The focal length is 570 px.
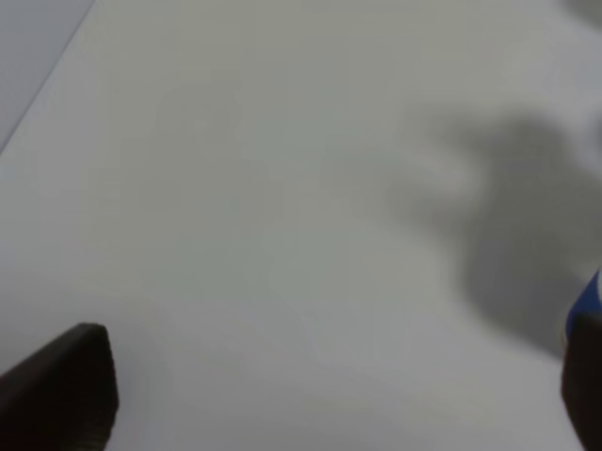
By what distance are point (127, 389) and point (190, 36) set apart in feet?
1.115

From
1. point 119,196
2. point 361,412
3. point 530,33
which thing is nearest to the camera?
point 361,412

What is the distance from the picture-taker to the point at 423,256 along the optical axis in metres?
0.403

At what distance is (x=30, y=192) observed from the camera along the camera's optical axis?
0.422m

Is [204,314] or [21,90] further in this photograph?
[21,90]

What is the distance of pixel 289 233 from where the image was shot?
16.11 inches

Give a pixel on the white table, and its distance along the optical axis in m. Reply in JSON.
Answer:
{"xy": [236, 188], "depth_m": 0.433}

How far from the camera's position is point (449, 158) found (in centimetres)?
46.3

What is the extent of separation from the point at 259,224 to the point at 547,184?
0.750 ft

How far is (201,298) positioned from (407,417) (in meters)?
0.146

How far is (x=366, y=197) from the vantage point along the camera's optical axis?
434mm

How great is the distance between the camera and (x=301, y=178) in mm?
442

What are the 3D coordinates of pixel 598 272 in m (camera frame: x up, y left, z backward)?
(-0.028, -0.167, -0.324)

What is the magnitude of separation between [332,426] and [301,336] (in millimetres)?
58

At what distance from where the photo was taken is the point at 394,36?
55.1cm

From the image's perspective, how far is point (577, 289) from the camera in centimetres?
39.2

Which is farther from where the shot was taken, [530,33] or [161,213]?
[530,33]

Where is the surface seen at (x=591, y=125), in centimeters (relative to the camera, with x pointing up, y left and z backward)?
(8.3, -24.8, -49.2)
